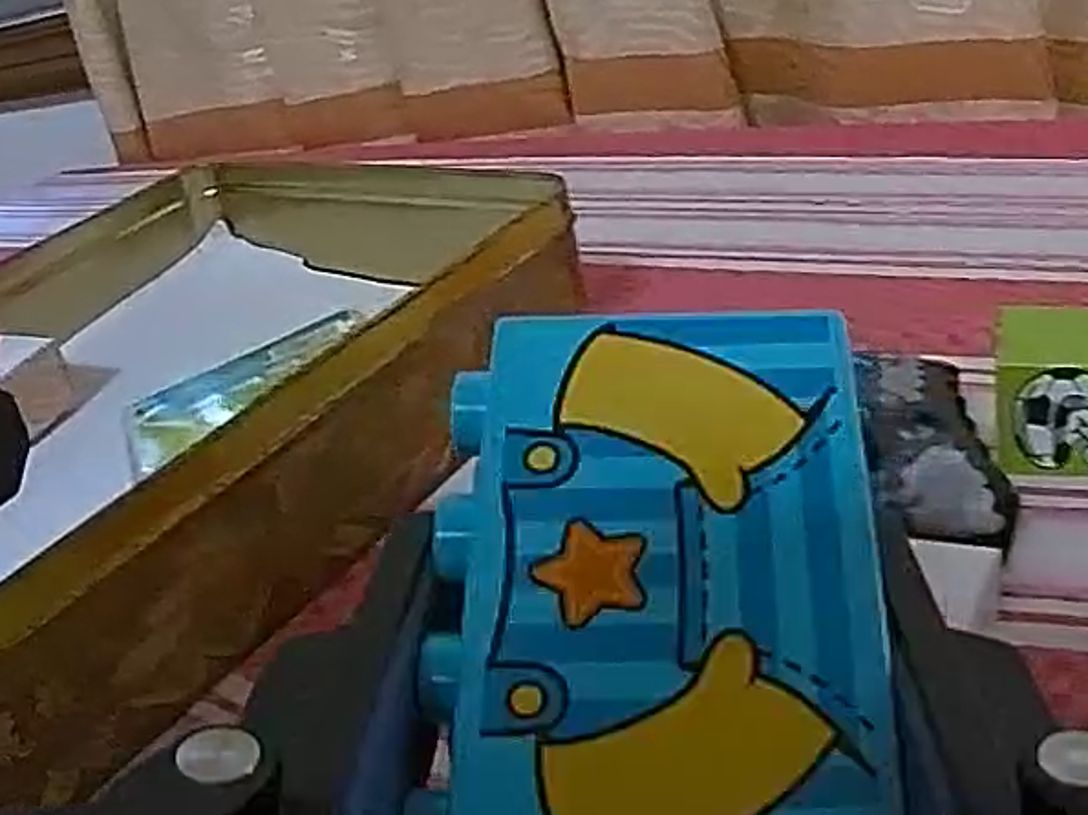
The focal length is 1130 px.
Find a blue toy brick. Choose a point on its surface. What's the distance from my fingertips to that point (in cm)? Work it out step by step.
Where the fingertips would meet: pixel (649, 561), depth ≈ 12.9 cm
Blue toy brick: pixel (672, 713), depth ≈ 8.8 cm
Forward = object depth - fingertip depth = 8.8 - 12.9 = -4.1 cm
Right of the fingertips ≈ 0.2 cm
Down from the fingertips ≈ 0.2 cm
Straight-line distance = sqrt(forward^2 + right^2 + down^2) = sqrt((-4.1)^2 + 0.2^2 + 0.2^2) = 4.1 cm
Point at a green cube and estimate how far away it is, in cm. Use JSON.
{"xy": [1077, 375], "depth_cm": 24.7}
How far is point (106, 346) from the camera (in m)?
0.389
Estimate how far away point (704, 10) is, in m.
0.539
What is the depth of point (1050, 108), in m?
0.502
